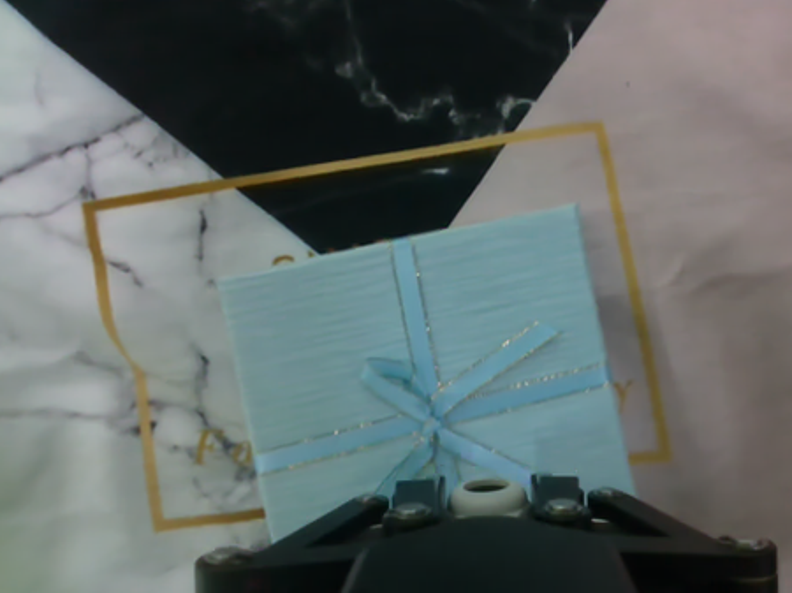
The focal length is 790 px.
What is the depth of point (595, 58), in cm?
40.1
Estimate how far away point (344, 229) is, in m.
0.396
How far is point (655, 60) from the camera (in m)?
0.403
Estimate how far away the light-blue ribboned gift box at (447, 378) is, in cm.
33.6
